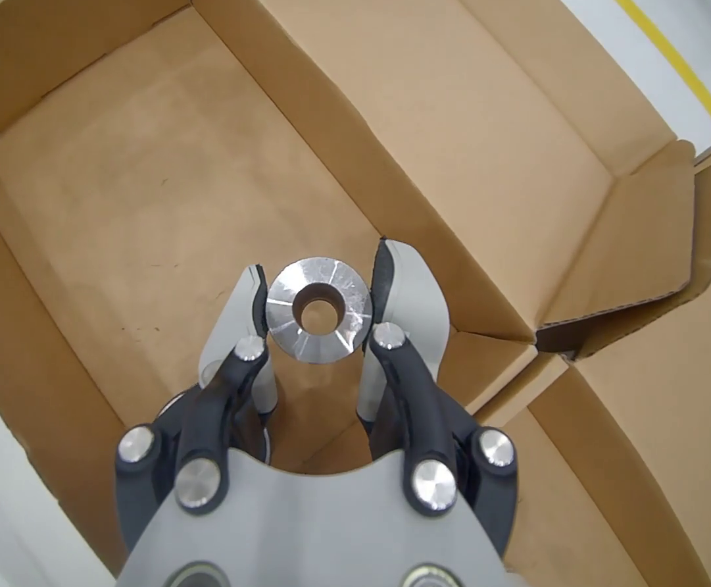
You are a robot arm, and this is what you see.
Question: In this picture, how far from the camera is the spot at (x=480, y=87), in cm? Leave out the unit.
Answer: 20.6

Question: What's the depth to the spot at (x=308, y=244), in cm? Leave out the unit.
Answer: 20.2

Question: Depth estimate for the spot at (x=21, y=209), please. Give it in cm. Leave out the unit.
Answer: 17.6

Question: From the camera's point of view, is the spot at (x=67, y=70) more than 7.9cm away? (Y/N)
Answer: Y

